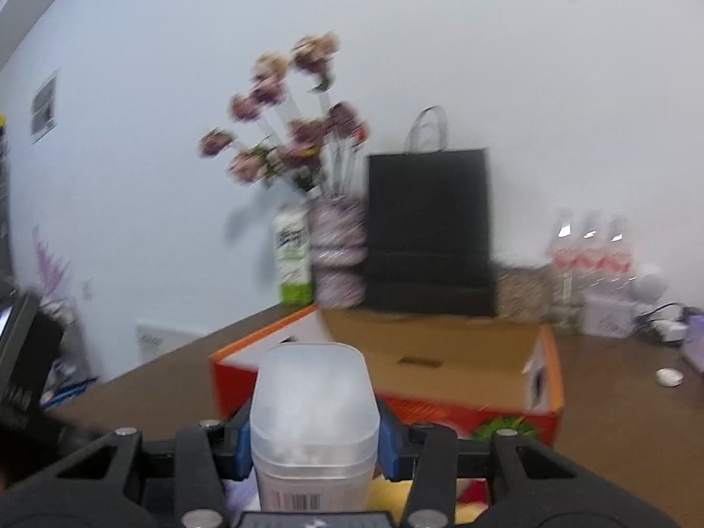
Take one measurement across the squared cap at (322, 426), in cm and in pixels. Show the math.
True size ≈ 3.7 cm
Edges: (250, 426), (379, 426)
Size in the image = 379 - 250 = 129 px
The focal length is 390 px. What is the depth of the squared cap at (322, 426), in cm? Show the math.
Distance = focal length * true size / size in the image = 390 * 3.7 / 129 = 11.2 cm
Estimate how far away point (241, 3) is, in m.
0.874
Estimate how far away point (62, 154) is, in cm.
149.6
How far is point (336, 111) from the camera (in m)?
0.668
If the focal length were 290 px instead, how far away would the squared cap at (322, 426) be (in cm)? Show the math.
Distance = focal length * true size / size in the image = 290 * 3.7 / 129 = 8.3 cm
